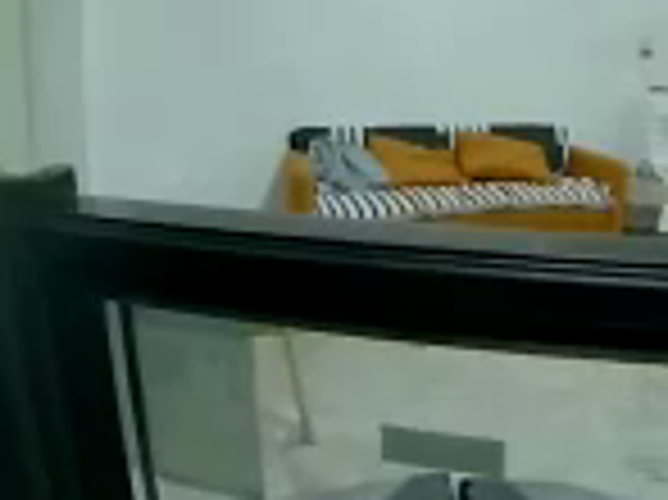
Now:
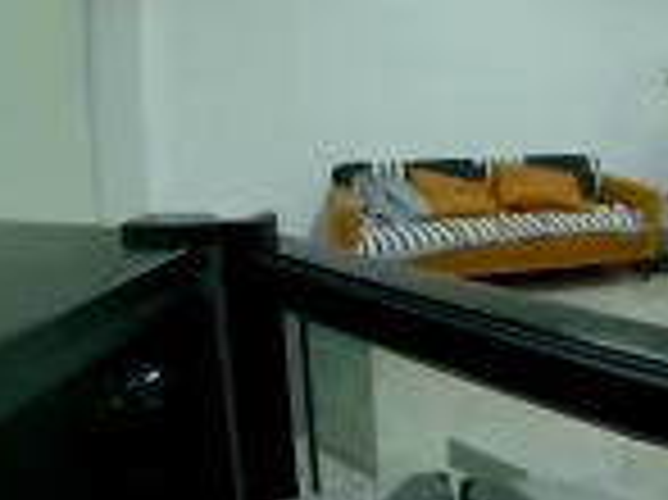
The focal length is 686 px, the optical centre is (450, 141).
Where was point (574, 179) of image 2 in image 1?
[541, 150]
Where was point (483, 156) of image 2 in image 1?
[447, 124]
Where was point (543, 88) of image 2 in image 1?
[510, 57]
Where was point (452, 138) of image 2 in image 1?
[414, 105]
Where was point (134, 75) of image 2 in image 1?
[73, 29]
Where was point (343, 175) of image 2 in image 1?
[299, 139]
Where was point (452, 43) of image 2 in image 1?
[417, 6]
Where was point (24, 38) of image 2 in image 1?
out of view
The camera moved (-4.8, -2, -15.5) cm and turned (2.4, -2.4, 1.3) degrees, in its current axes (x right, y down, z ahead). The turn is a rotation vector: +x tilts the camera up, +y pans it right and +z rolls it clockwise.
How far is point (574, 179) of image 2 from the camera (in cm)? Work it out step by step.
In image 1: (541, 150)
Lens distortion: small
Corrected for the turn = (541, 150) rotated by (-2.4, 2.4, -1.3) degrees = (571, 177)
Disparity in x = 571 - 574 = -3 px, too small to triangulate
Depth ~ 409.1 cm
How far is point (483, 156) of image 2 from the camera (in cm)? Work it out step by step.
In image 1: (447, 124)
Lens distortion: small
Corrected for the turn = (447, 124) rotated by (-2.4, 2.4, -1.3) degrees = (476, 152)
Disparity in x = 476 - 483 = -7 px, too small to triangulate
Depth ~ 413.5 cm
